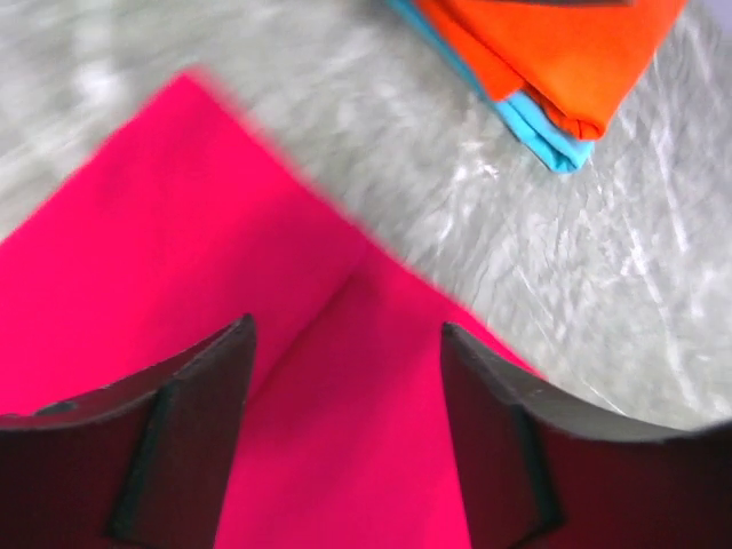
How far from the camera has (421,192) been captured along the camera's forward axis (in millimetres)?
223

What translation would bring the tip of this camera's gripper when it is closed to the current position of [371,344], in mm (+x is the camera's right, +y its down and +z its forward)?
(9, 12, 51)

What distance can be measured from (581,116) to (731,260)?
0.588 feet

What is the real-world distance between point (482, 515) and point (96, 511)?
0.242ft

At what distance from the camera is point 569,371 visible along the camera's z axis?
24.1 cm

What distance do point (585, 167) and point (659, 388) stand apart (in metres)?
0.14

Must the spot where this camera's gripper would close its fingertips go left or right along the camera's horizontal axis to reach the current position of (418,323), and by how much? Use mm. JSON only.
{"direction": "right", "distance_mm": 31}

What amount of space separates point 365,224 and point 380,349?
58 millimetres

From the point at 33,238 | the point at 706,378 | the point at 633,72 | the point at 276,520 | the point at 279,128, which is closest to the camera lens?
the point at 33,238

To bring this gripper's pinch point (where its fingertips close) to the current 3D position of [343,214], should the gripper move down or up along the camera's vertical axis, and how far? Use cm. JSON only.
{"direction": "up", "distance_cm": 4.6}

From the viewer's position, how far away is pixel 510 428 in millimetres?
78

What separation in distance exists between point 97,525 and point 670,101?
0.39 meters

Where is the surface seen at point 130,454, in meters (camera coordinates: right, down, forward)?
(-0.038, 0.029, 0.072)

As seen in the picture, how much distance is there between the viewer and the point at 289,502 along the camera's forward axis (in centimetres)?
17.8

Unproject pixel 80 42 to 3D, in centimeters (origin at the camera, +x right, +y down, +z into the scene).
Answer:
(-11.2, -9.3, 17.5)

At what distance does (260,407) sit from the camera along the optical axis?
7.05 inches

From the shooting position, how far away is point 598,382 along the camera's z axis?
24.8 centimetres

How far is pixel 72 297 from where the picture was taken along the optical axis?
157 mm

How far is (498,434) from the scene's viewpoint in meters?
0.09

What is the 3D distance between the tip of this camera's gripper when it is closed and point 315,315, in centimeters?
4.5

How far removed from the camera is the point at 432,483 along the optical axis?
0.662ft

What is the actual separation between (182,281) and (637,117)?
0.980 ft

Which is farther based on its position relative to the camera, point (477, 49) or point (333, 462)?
point (477, 49)

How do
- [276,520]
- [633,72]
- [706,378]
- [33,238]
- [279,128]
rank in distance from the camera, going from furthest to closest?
[706,378]
[633,72]
[279,128]
[276,520]
[33,238]

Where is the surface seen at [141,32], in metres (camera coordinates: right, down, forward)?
(-0.093, -0.102, 0.184)

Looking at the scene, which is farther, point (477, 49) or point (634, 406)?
point (634, 406)

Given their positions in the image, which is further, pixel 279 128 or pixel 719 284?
pixel 719 284
